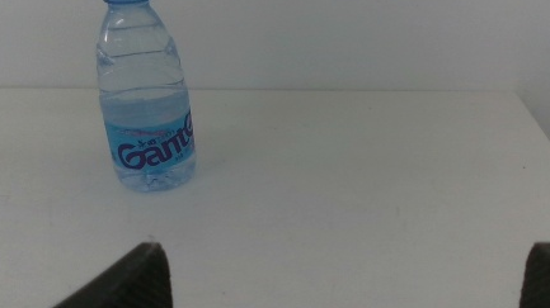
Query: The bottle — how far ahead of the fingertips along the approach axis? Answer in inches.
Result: 12.0 inches.
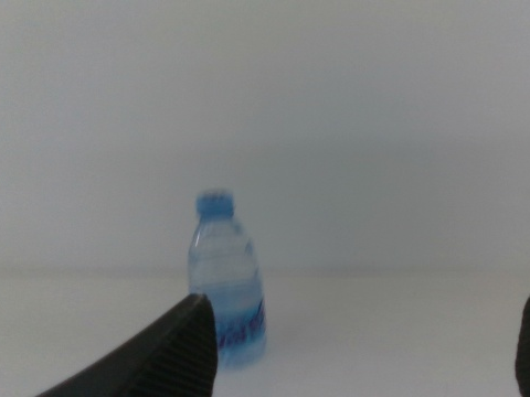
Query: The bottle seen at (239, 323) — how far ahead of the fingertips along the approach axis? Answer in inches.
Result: 10.8 inches.
